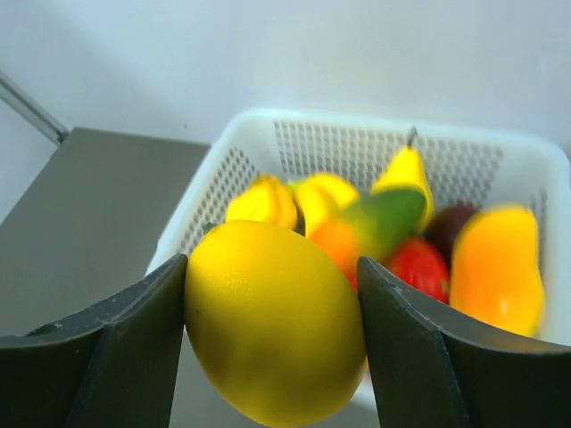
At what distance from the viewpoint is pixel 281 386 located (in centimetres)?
11.8

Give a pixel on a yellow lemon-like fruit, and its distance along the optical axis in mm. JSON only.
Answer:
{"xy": [272, 322], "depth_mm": 119}

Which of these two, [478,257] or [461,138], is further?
[461,138]

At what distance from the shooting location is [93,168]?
588mm

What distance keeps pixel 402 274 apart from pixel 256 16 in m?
0.271

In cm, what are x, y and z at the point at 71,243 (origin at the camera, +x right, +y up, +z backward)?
(-31.9, -4.0, -51.8)

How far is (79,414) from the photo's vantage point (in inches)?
2.57

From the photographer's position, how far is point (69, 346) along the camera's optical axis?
0.060 m

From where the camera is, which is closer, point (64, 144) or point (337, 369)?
point (337, 369)

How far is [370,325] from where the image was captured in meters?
0.130

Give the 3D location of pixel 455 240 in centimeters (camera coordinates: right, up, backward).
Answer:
(14.9, -2.0, -30.4)

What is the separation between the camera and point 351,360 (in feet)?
0.417

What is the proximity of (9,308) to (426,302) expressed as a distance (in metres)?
0.588

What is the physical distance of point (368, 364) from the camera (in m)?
0.134

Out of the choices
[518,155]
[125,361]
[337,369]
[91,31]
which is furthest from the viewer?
[91,31]

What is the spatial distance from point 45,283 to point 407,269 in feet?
1.609

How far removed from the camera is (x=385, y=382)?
112mm

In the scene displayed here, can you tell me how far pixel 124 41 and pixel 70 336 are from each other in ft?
1.490
